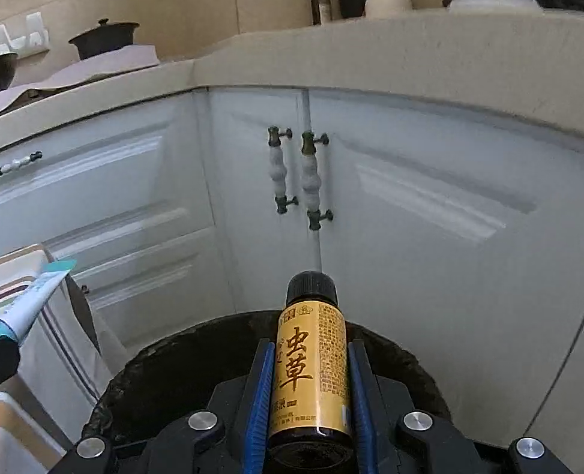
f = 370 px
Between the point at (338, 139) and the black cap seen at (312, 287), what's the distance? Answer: It's about 27.5 centimetres.
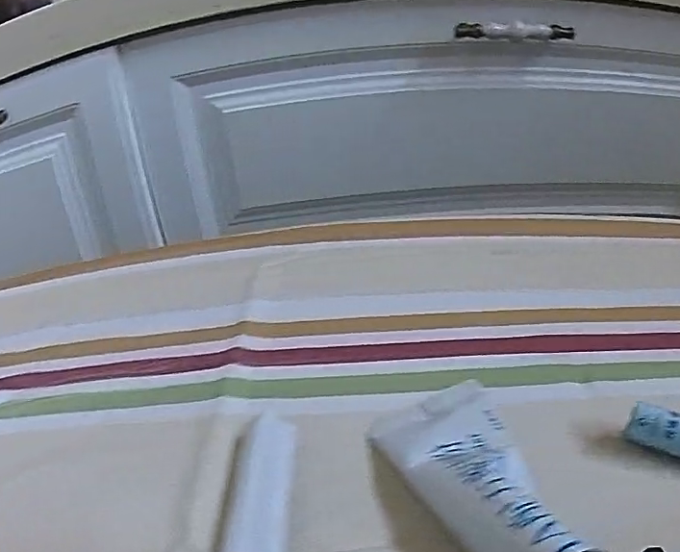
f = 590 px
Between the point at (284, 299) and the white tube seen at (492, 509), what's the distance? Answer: It's about 17.0 centimetres.
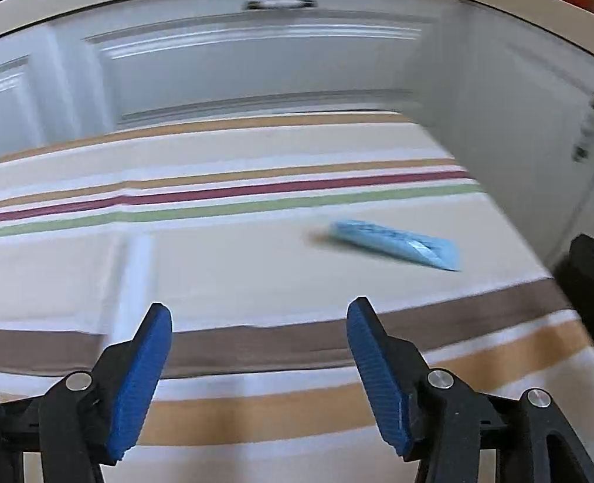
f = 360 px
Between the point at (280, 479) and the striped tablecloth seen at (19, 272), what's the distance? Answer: It's about 20.9 centimetres.
